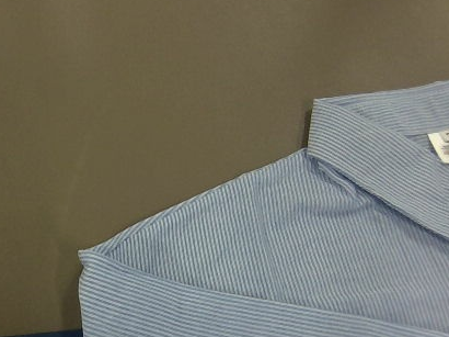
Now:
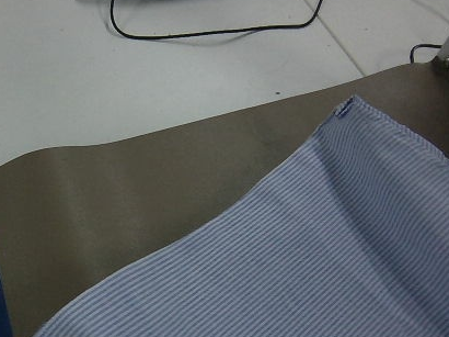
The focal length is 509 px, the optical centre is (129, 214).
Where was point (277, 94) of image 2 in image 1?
out of view
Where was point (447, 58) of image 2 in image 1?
out of view
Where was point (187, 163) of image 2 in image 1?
out of view
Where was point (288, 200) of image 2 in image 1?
out of view
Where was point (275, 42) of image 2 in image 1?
out of view
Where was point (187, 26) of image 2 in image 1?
out of view
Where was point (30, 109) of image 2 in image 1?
out of view
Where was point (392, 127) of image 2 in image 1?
out of view
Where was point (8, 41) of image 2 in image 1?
out of view
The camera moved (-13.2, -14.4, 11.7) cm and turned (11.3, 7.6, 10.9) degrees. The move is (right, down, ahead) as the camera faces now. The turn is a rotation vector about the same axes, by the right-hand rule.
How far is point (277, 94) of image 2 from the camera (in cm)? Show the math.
Same point in image 1: out of view, so can't triangulate
Estimated depth ≈ 53.1 cm
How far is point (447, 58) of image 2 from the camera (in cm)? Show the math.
Same point in image 1: out of view, so can't triangulate
Estimated depth ≈ 38.5 cm
